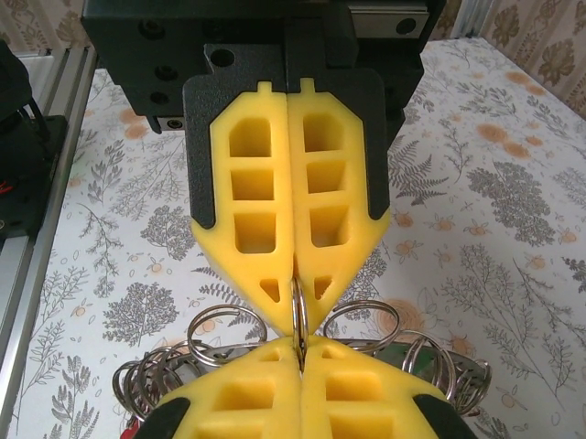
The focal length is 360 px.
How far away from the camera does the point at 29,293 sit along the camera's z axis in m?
0.320

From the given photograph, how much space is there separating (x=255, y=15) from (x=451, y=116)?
489mm

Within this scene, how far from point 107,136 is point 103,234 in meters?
0.165

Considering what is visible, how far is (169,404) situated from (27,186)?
17.03 inches

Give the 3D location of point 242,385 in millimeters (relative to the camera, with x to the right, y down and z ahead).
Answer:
(-11, 33, 70)

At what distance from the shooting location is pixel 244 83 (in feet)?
0.299

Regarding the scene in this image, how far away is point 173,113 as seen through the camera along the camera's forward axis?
124mm

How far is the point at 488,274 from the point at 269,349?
12.91 inches

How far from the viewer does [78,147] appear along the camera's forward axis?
1.468 feet

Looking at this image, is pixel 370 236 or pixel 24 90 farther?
pixel 24 90

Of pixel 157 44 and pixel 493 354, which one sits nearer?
pixel 157 44

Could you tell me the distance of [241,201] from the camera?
0.090 metres

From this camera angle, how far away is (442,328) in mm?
309

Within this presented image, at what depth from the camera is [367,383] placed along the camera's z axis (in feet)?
0.231

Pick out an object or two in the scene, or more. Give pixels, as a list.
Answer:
- keyring (298, 315)

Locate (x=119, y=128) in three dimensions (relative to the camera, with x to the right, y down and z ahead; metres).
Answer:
(-0.236, -0.122, 0.475)

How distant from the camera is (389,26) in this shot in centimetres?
11.3
